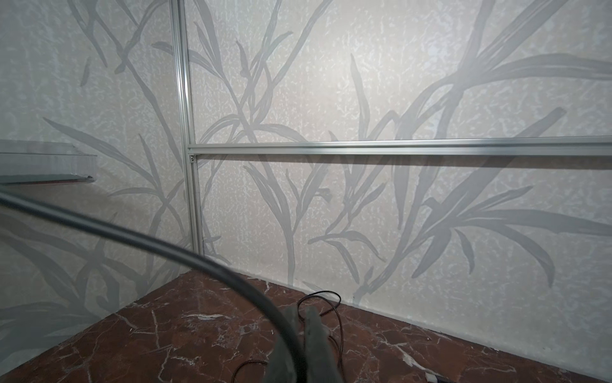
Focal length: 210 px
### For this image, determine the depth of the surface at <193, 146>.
29.2 in.

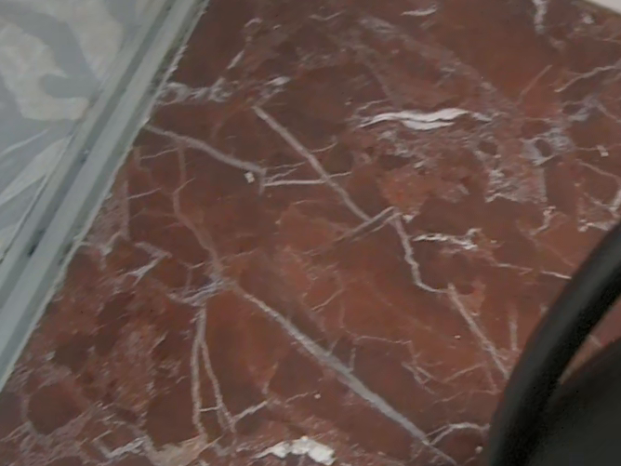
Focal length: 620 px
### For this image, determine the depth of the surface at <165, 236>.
22.3 in.

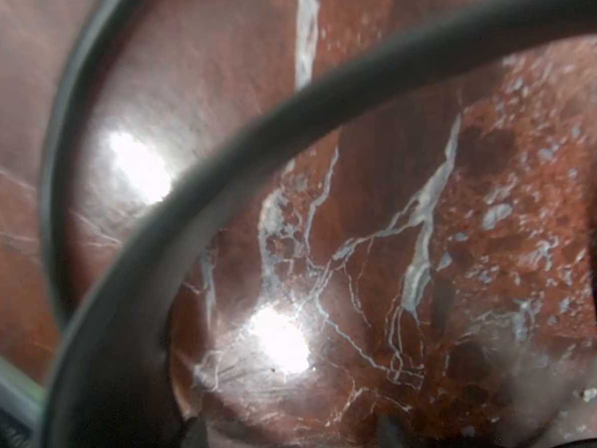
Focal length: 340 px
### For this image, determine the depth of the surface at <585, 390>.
5.0 in.

